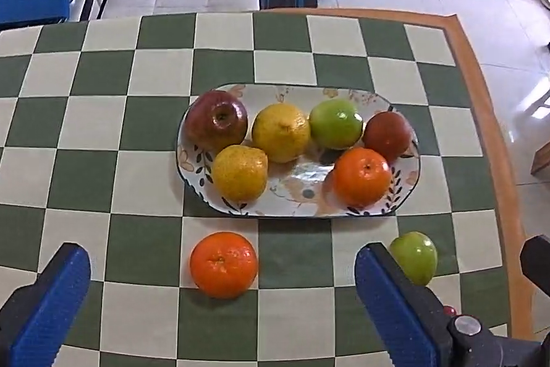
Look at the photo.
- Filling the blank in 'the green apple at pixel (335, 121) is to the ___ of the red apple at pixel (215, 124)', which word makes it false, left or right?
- Left.
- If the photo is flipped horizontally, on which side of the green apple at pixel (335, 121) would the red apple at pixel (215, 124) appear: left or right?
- Right.
